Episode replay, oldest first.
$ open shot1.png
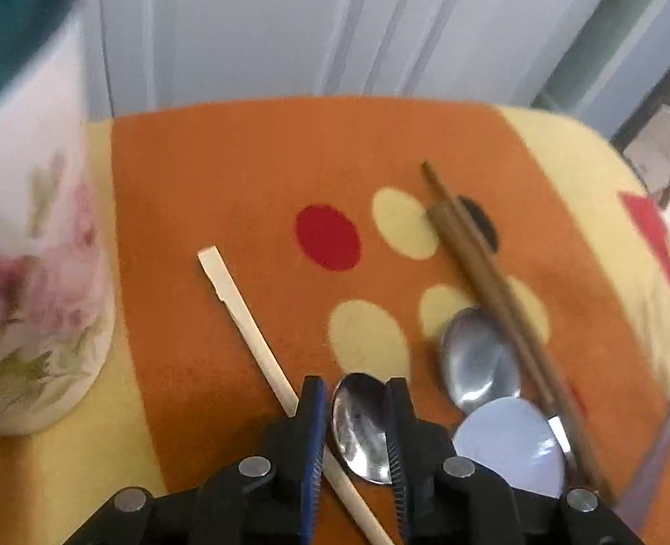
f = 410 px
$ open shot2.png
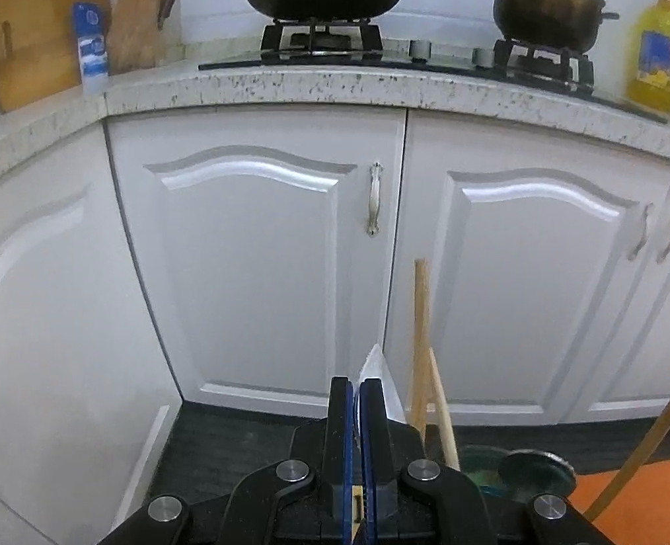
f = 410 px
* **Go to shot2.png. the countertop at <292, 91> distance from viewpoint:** 47 cm
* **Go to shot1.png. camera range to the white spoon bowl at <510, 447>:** 14 cm
